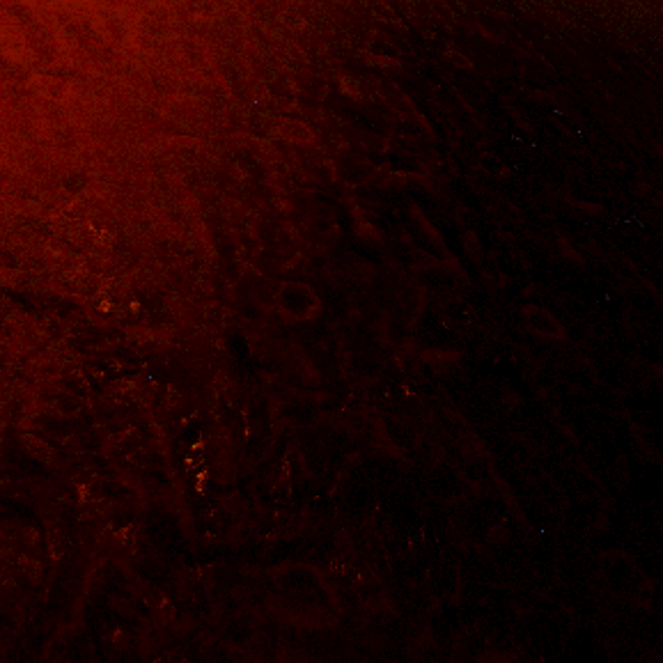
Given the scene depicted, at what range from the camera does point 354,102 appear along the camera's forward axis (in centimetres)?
359

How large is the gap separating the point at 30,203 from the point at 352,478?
56.8 inches

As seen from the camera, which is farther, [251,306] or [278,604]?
[251,306]

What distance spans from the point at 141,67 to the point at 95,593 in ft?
7.24

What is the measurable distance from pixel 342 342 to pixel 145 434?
69cm

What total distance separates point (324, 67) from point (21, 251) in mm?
1807

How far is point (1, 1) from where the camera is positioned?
337cm

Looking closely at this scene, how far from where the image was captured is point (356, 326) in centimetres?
273

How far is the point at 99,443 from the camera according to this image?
7.48 ft

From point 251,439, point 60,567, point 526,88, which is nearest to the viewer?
point 60,567

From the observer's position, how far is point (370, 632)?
212 centimetres

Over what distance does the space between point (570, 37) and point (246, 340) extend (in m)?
3.57

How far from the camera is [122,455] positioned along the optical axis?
2.27 metres

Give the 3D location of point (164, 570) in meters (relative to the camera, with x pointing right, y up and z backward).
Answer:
(-0.39, -0.57, -2.12)

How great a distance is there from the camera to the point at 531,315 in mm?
2958

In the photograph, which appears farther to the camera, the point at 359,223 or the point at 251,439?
the point at 359,223

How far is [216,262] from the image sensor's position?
274 centimetres

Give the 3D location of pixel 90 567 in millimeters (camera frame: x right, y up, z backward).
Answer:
(-547, -536, -2080)

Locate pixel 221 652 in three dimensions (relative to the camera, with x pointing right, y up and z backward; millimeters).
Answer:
(-229, -733, -2026)

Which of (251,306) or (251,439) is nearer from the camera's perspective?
(251,439)

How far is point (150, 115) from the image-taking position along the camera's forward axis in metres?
3.17

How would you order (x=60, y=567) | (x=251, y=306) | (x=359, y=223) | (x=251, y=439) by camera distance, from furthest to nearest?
1. (x=359, y=223)
2. (x=251, y=306)
3. (x=251, y=439)
4. (x=60, y=567)

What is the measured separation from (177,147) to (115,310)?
855 millimetres
